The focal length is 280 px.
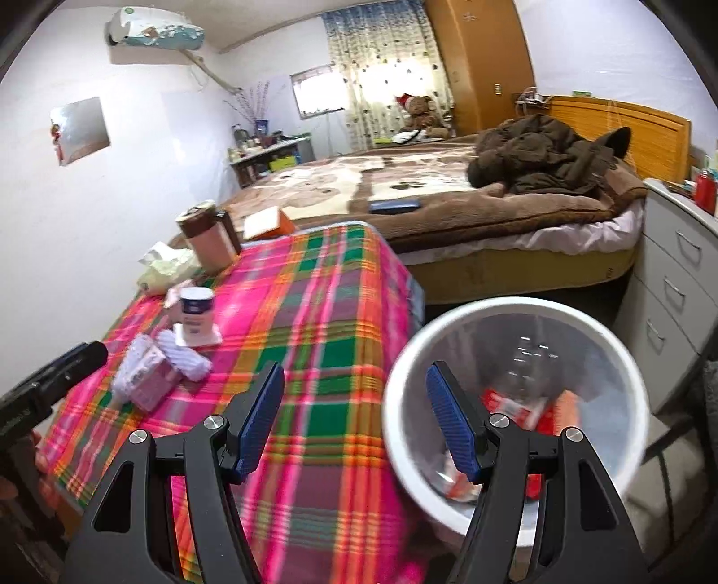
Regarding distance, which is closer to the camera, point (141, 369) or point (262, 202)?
point (141, 369)

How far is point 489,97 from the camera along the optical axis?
135.8 cm

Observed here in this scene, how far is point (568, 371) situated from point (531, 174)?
0.67 meters

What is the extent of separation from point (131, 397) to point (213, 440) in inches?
10.39

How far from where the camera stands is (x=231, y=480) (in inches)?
2.38

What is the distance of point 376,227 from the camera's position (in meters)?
0.62

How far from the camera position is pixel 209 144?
1875 mm

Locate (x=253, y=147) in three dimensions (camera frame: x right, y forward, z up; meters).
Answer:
(-0.944, 2.250, 1.449)

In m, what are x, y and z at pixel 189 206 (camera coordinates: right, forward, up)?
(-1.190, 1.701, 0.676)

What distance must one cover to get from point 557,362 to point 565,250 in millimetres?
471

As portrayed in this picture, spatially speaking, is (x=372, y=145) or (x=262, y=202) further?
(x=372, y=145)

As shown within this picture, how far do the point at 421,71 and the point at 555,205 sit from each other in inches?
88.18

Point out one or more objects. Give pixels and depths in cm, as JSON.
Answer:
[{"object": "brown coat", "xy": [539, 152], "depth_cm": 60.4}, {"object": "white trash bin", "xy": [404, 386], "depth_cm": 21.3}, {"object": "bed", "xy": [516, 215], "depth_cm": 54.9}]

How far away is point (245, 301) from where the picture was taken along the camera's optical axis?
1.245ft

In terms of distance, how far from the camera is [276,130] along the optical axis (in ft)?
7.68

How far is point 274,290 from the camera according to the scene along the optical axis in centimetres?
38.5

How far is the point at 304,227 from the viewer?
72.7 centimetres

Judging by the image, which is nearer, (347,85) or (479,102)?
(479,102)
